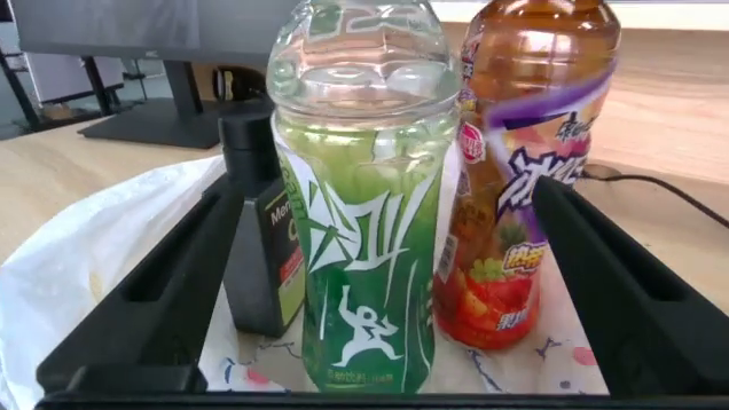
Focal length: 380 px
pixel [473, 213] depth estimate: 16.5 cm
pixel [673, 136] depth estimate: 38.3 cm
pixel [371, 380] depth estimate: 15.6 cm
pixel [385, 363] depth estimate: 15.2 cm
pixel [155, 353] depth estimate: 6.8 cm
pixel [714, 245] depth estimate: 28.4 cm
